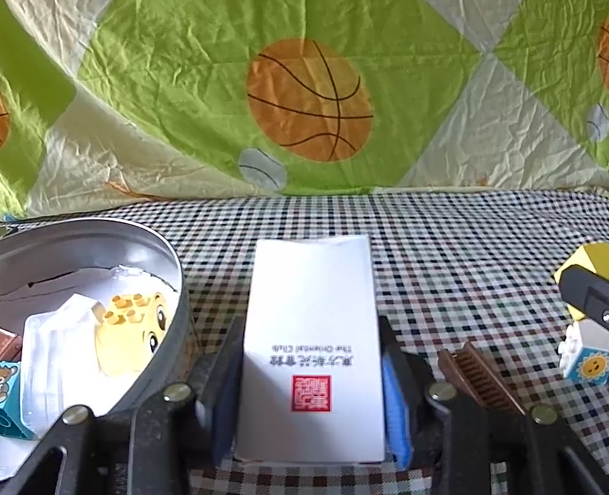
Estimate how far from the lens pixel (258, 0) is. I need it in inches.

Its depth is about 12.7 in.

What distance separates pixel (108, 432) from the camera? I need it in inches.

It's 2.6 in away.

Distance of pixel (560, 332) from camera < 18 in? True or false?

True

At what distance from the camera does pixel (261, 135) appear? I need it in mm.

About 417 mm.

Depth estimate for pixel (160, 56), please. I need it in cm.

Close to 34.5 cm.

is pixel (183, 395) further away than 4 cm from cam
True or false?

True

